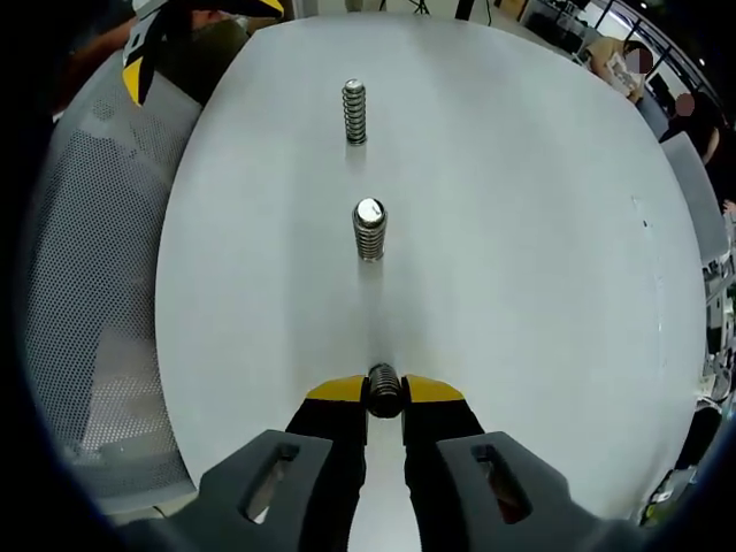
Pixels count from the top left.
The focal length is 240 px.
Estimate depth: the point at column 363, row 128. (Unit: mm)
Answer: roughly 163 millimetres
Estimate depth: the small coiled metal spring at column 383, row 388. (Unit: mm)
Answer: roughly 103 millimetres
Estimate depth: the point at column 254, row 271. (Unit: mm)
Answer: roughly 149 millimetres
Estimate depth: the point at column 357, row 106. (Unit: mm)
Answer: roughly 138 millimetres
